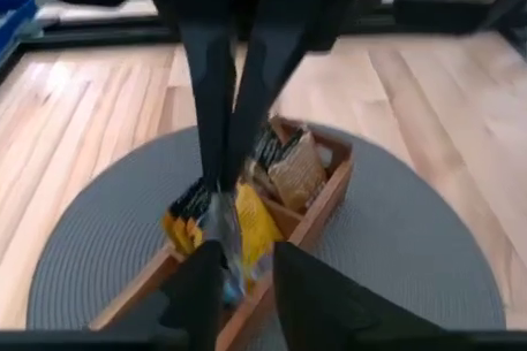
How far laterally do the gripper fingers have to travel to be aligned with the tray at <321, 197> (centimetres)? 7.2 right
